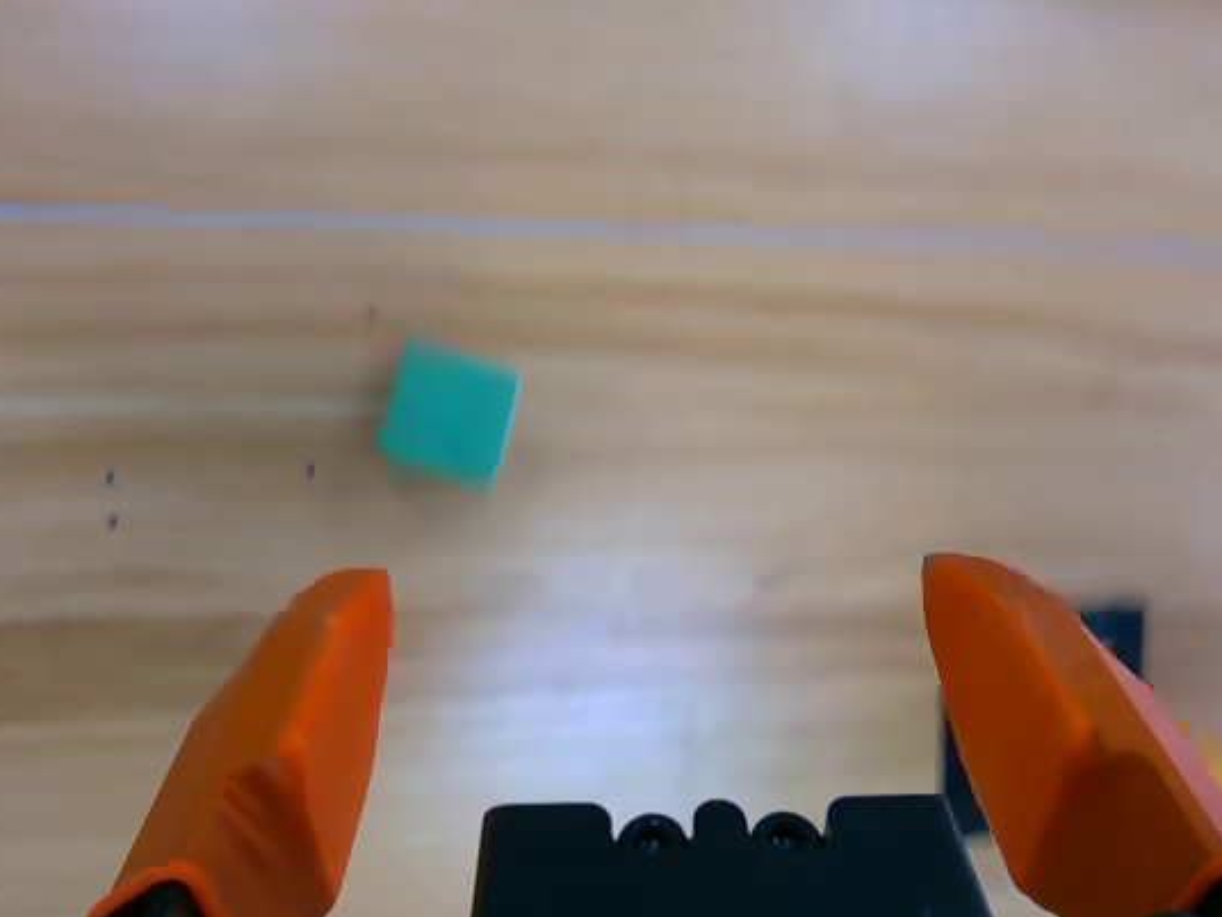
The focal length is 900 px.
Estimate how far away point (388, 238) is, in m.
0.33
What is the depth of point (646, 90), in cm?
34.7
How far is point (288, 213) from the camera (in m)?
0.33
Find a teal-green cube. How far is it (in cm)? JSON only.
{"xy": [452, 407], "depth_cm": 30.0}
